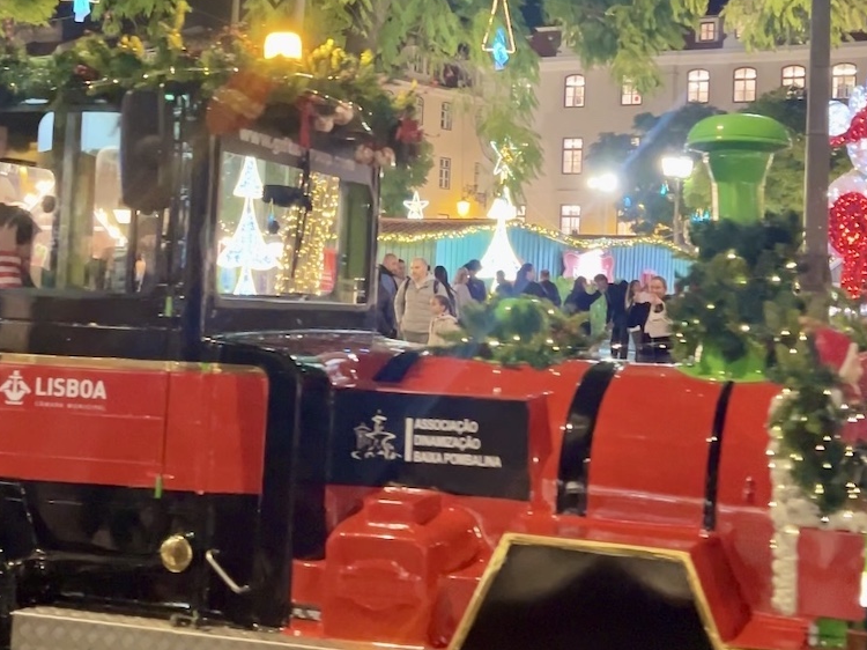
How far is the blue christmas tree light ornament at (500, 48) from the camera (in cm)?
1282.8
